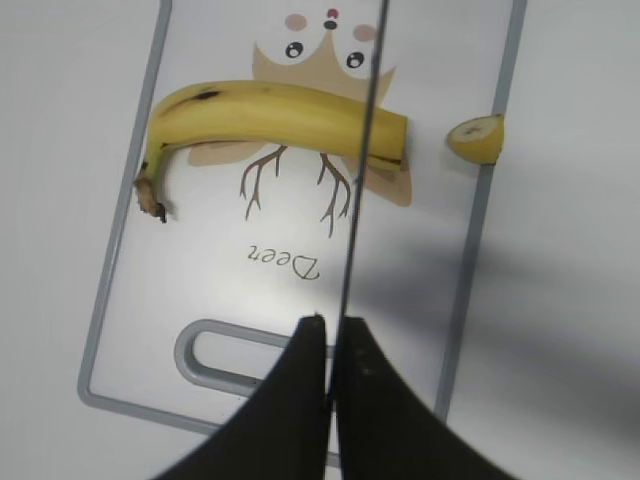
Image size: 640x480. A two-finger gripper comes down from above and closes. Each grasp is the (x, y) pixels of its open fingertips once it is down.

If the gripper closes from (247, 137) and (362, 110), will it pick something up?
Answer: No

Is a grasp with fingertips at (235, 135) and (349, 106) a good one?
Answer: No

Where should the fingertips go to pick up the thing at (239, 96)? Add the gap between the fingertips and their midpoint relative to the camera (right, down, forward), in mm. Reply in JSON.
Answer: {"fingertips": [[254, 70], [273, 169]], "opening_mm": 62, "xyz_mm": [-36, -64, 300]}

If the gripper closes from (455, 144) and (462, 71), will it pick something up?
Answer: No

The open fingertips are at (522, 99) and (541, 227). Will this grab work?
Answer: No

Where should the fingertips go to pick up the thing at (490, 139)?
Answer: [[472, 78], [476, 205]]

